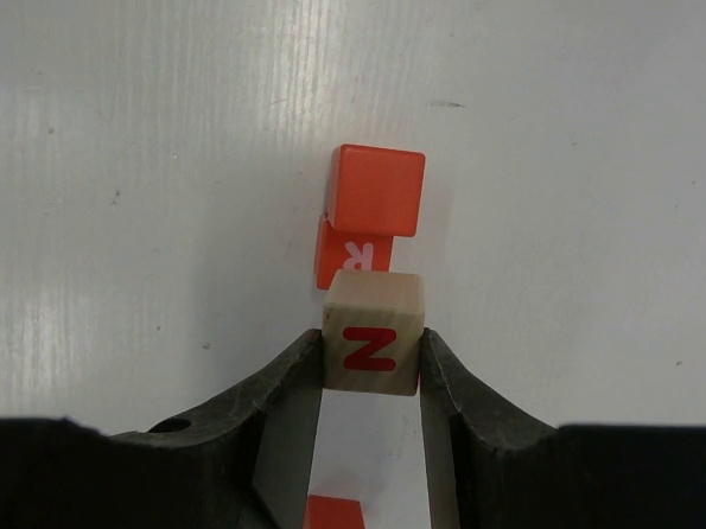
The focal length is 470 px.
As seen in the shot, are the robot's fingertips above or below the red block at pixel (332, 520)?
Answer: The robot's fingertips appear above the red block at pixel (332, 520) in the shot.
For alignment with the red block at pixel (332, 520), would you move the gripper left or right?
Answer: Left, no doubt.
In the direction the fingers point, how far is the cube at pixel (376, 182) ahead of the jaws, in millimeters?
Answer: The cube at pixel (376, 182) is 47 mm ahead.
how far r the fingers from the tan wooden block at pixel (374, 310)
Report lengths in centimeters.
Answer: 1.8 cm from the fingertips.
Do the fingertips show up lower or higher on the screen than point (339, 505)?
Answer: In the picture, the fingertips appear higher than point (339, 505).
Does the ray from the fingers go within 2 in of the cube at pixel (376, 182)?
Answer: Yes.
